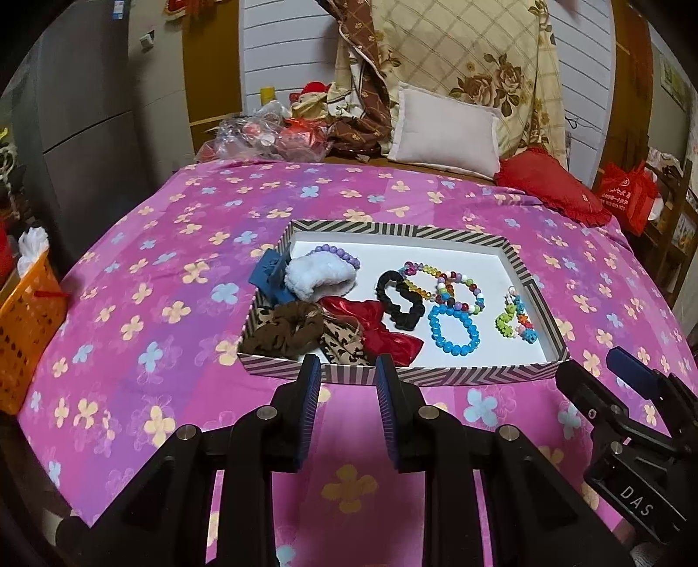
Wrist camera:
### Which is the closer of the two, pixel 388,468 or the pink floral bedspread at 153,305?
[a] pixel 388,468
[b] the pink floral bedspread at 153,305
[a]

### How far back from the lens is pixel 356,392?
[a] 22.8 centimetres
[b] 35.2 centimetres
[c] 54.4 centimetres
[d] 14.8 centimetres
[a]

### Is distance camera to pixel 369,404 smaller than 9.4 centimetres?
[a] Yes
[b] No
[b]

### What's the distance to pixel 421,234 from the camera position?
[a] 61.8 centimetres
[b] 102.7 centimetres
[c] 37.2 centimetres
[c]

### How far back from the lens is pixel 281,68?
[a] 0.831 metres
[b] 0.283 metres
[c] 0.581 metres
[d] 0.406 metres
[a]

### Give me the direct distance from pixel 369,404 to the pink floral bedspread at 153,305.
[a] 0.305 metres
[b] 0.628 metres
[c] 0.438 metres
[a]

